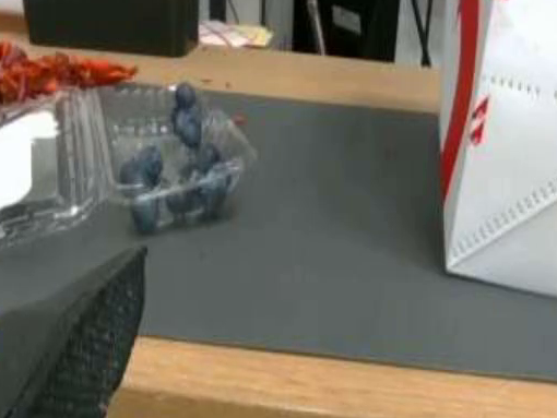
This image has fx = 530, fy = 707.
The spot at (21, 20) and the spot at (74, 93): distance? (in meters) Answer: 0.457 meters
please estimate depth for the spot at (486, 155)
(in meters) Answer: 0.303 meters
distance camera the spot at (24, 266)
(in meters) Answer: 0.326 meters
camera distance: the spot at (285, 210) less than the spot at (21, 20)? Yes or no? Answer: Yes
